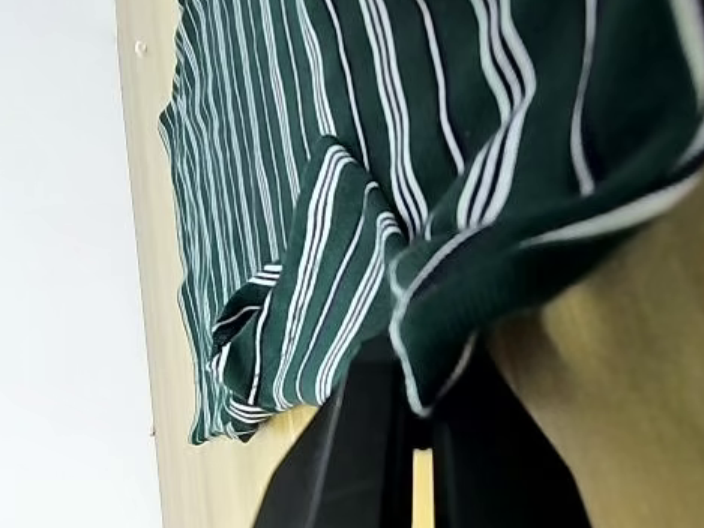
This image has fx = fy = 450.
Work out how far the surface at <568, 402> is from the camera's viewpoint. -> 7.7 centimeters
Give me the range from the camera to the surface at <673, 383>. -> 6.6 centimeters
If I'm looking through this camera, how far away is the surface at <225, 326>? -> 23.3 centimeters
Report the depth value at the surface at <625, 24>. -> 6.3 centimeters
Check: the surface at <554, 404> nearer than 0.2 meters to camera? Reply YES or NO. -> YES
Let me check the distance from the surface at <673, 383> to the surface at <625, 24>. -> 5.5 centimeters
